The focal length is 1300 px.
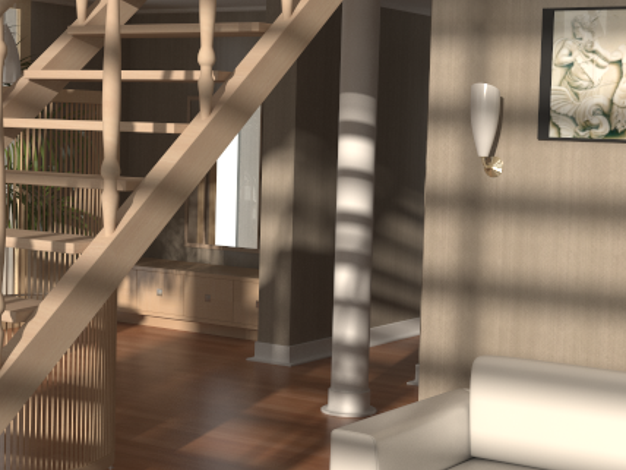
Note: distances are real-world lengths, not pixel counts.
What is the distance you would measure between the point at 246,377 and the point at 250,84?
4.01 meters

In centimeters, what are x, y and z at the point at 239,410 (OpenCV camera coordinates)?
(-39, 94, 697)

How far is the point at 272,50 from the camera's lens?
13.9 ft

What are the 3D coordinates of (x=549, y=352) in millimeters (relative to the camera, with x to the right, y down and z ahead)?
(894, 442, 4883)

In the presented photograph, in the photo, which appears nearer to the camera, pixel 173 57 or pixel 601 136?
pixel 601 136

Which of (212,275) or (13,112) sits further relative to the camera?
(212,275)

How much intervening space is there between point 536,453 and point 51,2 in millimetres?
6340

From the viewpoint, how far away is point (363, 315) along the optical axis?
6907 mm

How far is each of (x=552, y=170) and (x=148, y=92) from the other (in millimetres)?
5926

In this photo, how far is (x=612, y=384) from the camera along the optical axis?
169 inches

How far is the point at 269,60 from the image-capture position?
4210 millimetres

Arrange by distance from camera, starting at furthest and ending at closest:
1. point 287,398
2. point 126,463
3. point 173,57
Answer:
point 173,57
point 287,398
point 126,463

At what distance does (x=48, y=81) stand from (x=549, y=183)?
6.16 feet

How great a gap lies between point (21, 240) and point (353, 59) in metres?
3.35

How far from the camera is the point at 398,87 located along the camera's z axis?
926 centimetres

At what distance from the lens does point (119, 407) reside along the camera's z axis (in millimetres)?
6977

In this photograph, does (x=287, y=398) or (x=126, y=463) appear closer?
(x=126, y=463)

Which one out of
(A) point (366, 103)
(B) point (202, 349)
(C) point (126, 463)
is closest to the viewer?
(C) point (126, 463)

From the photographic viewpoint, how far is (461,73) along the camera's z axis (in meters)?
5.03

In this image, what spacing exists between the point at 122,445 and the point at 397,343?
3.47 meters

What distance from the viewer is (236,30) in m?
4.32

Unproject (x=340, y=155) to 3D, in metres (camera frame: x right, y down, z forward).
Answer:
(0.14, -0.42, 6.87)
